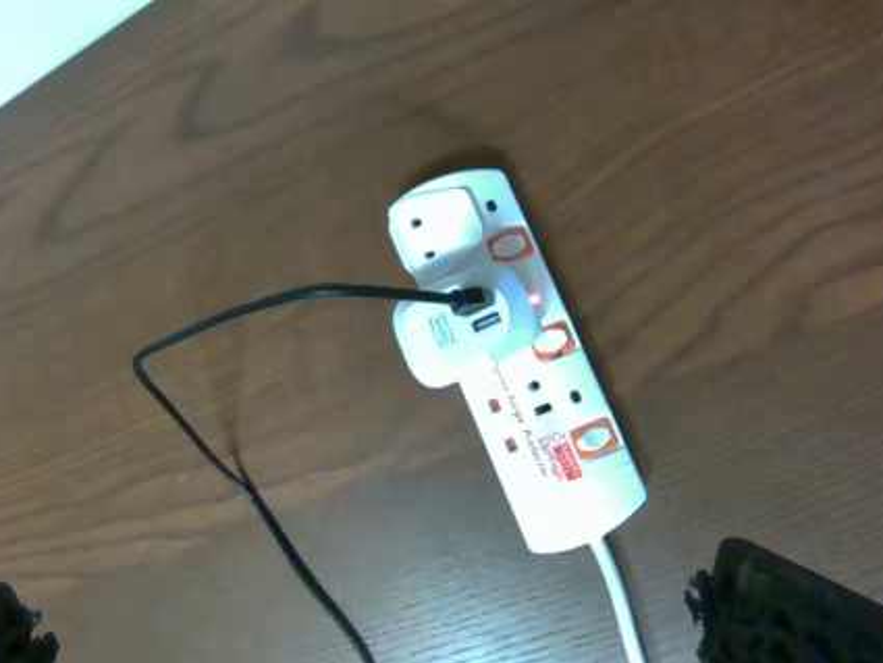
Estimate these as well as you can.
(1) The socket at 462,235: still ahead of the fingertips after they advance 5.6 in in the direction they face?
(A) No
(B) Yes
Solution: B
